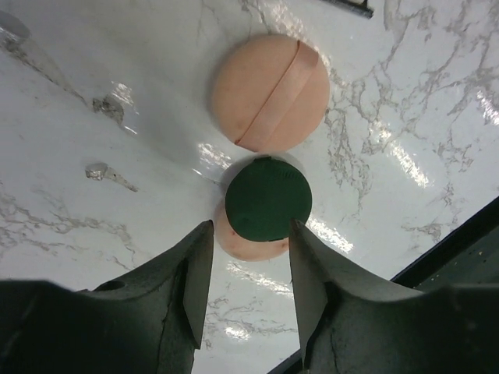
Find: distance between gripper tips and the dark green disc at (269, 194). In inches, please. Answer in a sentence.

The distance separating the dark green disc at (269, 194) from the fingertips is 0.8 inches.

